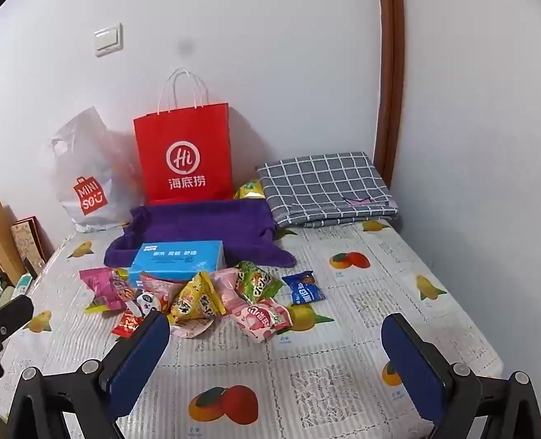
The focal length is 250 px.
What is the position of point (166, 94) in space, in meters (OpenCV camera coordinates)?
(-0.278, -0.341, 0.581)

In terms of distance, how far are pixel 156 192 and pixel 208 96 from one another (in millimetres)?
287

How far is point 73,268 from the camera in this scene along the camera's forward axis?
1.454ft

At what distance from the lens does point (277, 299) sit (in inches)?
15.27

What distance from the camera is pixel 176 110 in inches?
20.36

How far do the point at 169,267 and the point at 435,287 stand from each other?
1.535ft

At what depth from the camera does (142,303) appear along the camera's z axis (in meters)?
0.30

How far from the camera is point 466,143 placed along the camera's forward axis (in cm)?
42.1

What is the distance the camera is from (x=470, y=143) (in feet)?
1.35

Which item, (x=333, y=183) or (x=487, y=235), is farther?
(x=333, y=183)

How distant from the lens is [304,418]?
0.711 feet

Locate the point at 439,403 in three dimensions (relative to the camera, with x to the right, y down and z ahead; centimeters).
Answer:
(5.2, 5.4, 4.8)

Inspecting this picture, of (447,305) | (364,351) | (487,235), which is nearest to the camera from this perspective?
(364,351)

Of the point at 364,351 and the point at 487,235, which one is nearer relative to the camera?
the point at 364,351

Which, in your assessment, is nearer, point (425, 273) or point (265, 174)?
point (425, 273)

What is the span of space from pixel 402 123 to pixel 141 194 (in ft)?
2.52

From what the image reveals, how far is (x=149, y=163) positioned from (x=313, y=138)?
456mm

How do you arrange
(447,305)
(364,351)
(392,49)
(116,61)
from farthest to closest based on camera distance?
(392,49) → (116,61) → (447,305) → (364,351)

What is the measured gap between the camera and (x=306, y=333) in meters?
0.32

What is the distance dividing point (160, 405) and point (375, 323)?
1.045 feet

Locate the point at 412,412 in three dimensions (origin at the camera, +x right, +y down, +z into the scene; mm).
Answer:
(172, 227, 201)

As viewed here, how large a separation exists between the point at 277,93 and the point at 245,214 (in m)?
0.34

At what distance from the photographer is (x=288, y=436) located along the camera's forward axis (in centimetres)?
19.7
